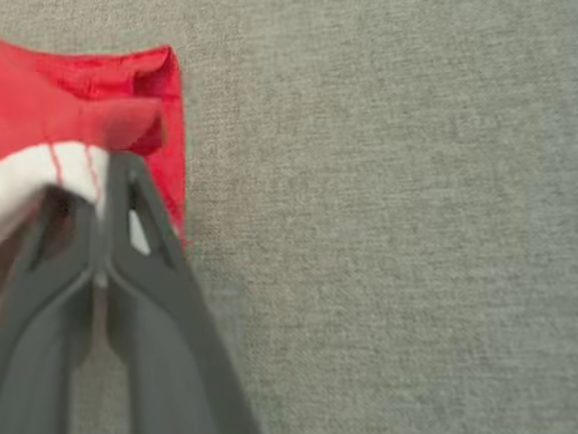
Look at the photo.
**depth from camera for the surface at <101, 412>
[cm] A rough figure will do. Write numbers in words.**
Fifteen centimetres

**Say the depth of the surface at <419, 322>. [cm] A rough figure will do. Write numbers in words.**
Sixteen centimetres

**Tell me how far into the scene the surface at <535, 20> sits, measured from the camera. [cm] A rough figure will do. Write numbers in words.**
Twenty centimetres

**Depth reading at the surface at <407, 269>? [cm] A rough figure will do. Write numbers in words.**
Seventeen centimetres

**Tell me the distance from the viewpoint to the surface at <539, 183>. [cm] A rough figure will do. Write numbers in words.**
Eighteen centimetres

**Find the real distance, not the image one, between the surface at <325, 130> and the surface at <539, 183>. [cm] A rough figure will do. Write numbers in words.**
Five centimetres

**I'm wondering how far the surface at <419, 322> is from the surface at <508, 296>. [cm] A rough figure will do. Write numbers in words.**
Two centimetres

